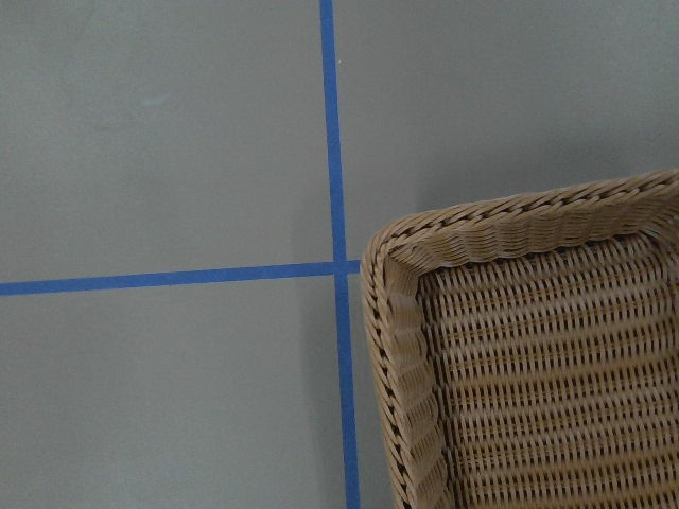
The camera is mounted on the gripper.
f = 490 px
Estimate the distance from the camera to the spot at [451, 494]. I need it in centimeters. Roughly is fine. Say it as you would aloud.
Thirty-four centimetres
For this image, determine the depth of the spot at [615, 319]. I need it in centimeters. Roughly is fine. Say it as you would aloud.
Thirty-three centimetres
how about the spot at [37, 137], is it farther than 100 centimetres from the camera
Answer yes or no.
No
